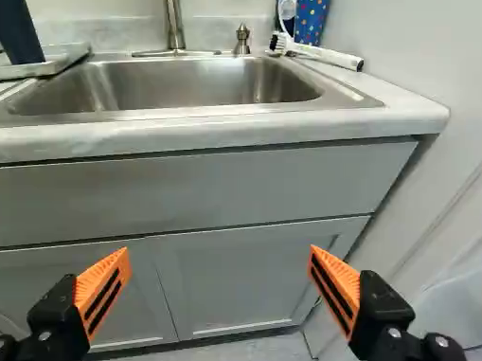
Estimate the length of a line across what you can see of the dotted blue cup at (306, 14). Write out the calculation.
Physical size ≈ 8.4 cm
Edge pixels: (296, 13), (325, 18)
Apparent size = √((325 - 296)² + (18 - 13)²) = 29 px
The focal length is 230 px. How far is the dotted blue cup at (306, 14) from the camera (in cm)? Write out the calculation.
Depth = focal length × physical size / apparent size = 230 × 8.4 / 29 = 66.6 cm
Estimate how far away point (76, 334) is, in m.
0.115
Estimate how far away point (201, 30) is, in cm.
71.3
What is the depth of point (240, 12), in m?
0.716
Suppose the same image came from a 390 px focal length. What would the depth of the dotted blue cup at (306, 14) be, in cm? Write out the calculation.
Depth = focal length × physical size / apparent size = 390 × 8.4 / 29 = 113.0 cm
